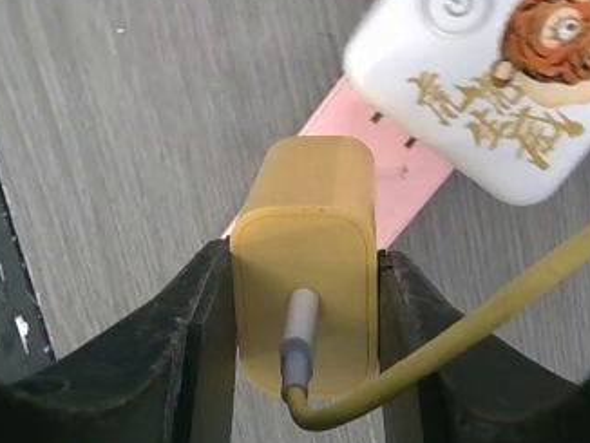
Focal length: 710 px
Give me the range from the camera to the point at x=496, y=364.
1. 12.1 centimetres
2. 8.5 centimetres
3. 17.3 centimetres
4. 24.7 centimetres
2. 8.5 centimetres
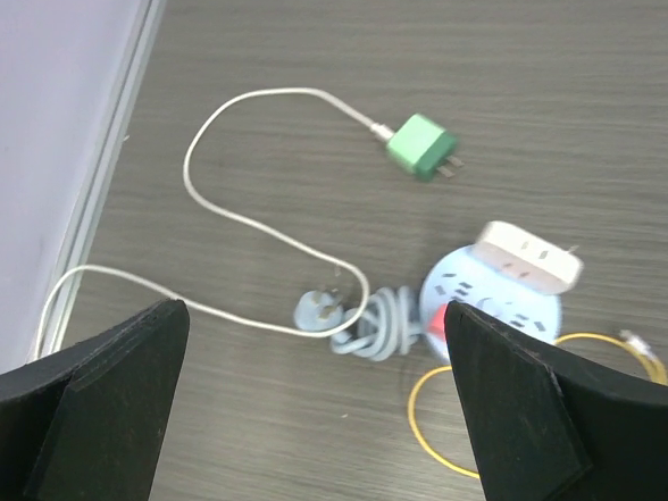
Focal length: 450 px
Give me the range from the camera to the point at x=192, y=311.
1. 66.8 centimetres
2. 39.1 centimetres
2. 39.1 centimetres
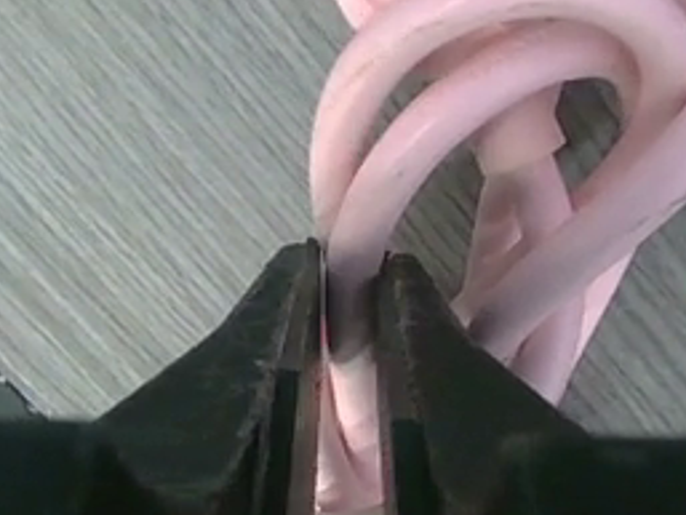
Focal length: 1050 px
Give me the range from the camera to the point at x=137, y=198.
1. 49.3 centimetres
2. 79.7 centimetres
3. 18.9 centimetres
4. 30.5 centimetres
3. 18.9 centimetres
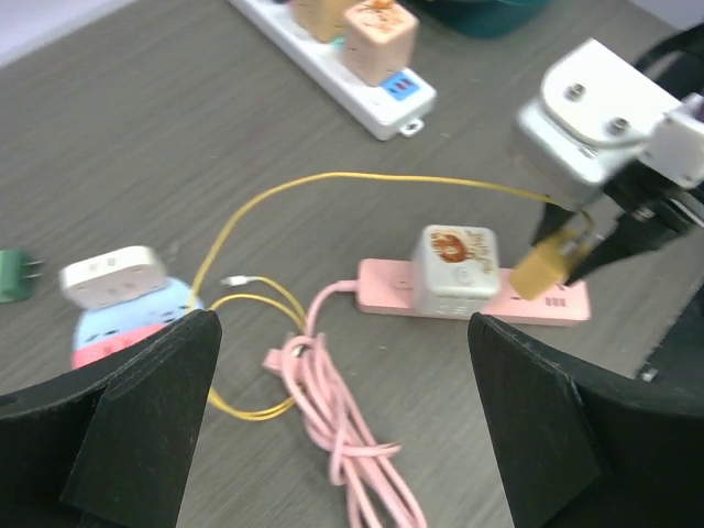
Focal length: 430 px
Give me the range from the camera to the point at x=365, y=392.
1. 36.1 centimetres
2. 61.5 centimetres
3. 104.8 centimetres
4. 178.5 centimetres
1. 36.1 centimetres
